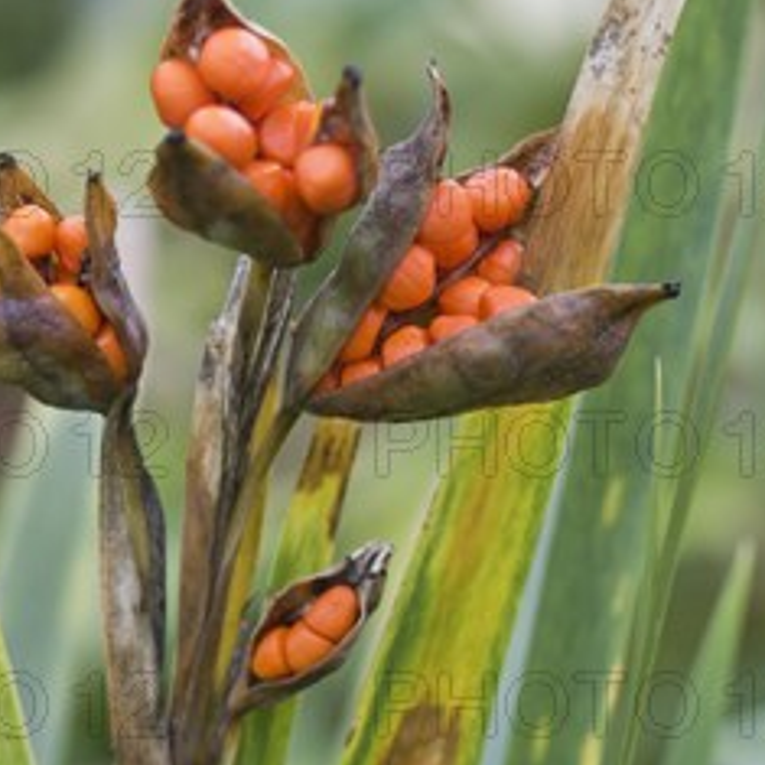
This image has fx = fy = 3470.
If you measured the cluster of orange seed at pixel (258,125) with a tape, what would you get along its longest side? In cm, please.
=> Around 2.6 centimetres, longest side.
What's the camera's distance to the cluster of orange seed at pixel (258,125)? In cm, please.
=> About 40.6 centimetres from the camera.
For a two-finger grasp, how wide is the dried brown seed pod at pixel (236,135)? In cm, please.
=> About 2.7 centimetres across.
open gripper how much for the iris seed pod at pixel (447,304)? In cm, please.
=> Best guess: 4.0 centimetres.
